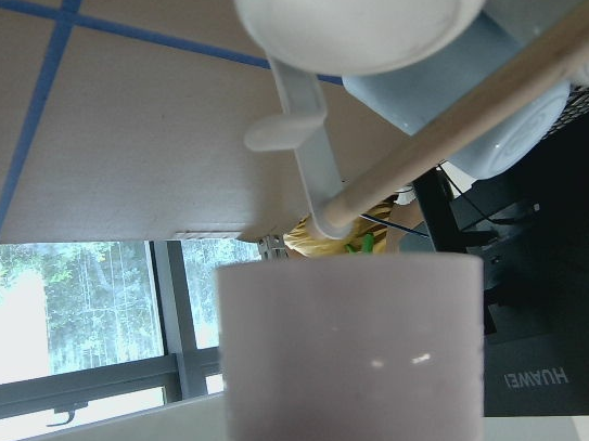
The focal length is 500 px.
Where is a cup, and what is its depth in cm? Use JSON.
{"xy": [353, 351], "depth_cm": 9.3}
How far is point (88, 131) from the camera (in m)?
0.419
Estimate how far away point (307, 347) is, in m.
0.094
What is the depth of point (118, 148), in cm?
45.6
